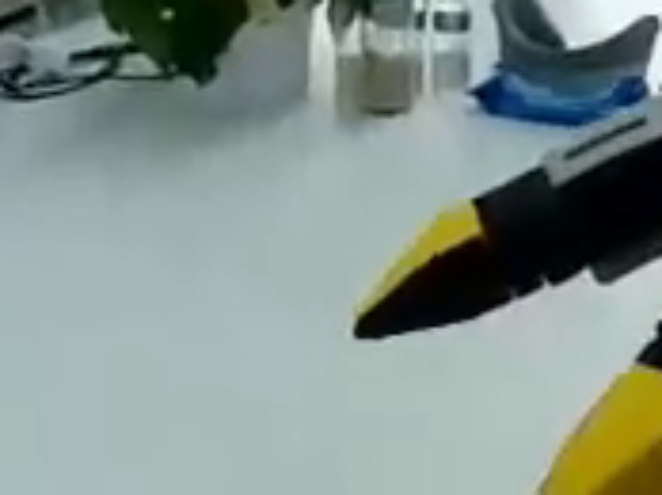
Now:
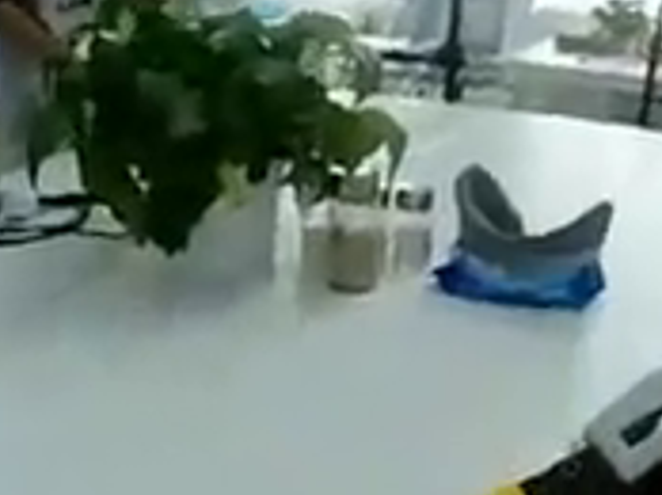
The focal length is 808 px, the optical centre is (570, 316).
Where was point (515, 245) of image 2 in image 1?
[557, 61]
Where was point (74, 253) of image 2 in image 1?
[104, 96]
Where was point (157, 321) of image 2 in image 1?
[190, 154]
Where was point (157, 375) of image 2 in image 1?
[183, 199]
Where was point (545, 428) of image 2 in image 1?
hidden
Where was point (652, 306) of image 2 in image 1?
out of view
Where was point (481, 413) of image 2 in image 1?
hidden
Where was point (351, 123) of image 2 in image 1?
out of view
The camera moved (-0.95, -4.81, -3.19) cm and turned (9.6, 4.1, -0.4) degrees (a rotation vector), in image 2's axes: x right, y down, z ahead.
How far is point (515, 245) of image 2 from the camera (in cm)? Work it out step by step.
Match in image 1: (557, 61)
Lens distortion: too large to triangulate
Depth ≈ 82.0 cm
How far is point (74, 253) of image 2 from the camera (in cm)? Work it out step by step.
Match in image 1: (104, 96)
Lens distortion: too large to triangulate
Depth ≈ 83.2 cm
